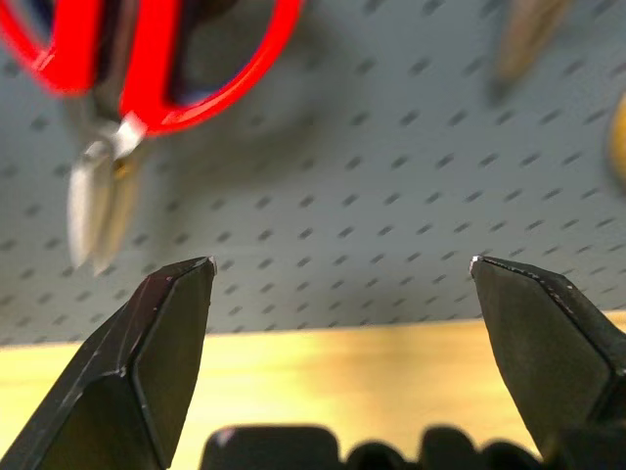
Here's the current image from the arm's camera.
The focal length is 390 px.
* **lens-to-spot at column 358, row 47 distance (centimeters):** 15
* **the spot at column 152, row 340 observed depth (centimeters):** 7
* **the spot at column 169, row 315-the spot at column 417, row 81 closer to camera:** spot at column 169, row 315
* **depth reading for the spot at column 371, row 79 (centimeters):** 16
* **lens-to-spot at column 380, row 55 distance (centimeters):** 16
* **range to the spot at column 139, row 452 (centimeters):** 7
